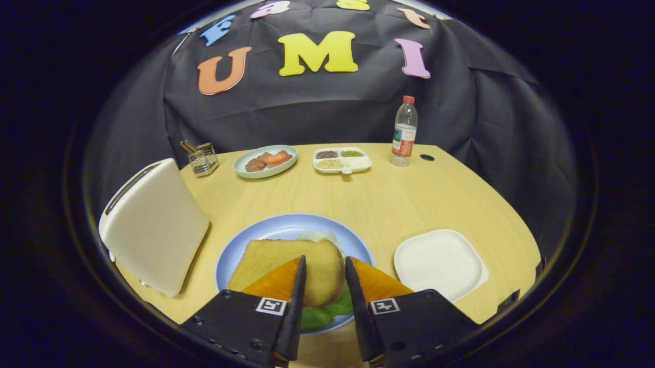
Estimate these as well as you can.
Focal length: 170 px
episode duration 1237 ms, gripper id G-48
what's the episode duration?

1237 ms

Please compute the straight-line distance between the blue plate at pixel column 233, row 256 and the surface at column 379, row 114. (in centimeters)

80.8

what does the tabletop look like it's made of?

It looks like light-colored wood or a wood-effect laminate.

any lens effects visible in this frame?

Strong fisheye distortion with dark corners.

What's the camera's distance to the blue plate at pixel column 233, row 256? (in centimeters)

18.9

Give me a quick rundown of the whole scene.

A two-fingered gripper is reaching over a blue plate with bread and some green food on a light wooden table. Around it are a white upright object, a white dish, a plate of reddish and brown food, a divided dish, a bottle and a small holder. A dark cloth with colorful letters hangs behind the table.

